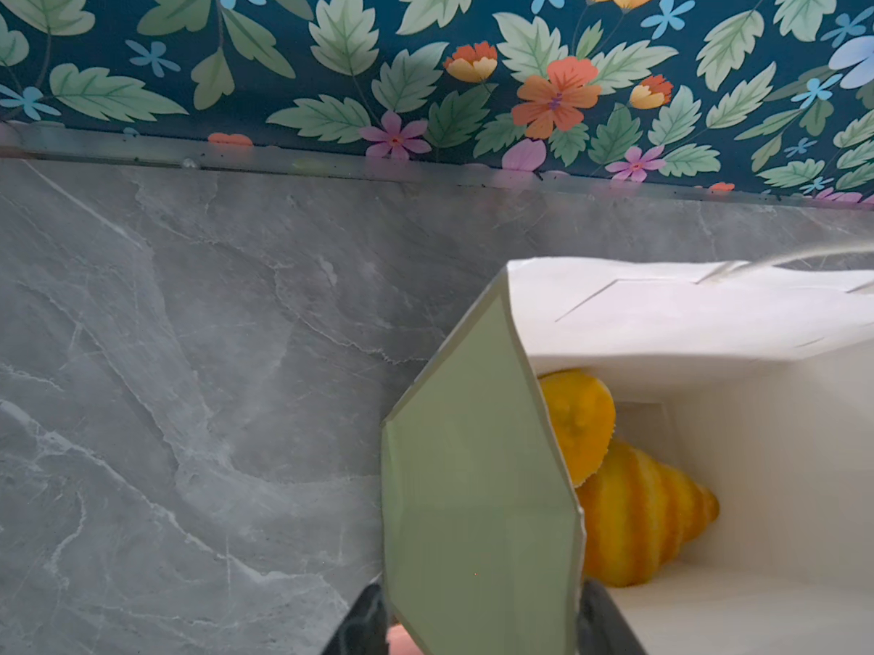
lateral delta fingertips to the ridged croissant seen at (647,506)
=> Approximately 0.095 metres to the right.
Does the TCP fall short of the ridged croissant seen at (647,506) after 0.33 metres along its heading?
=> no
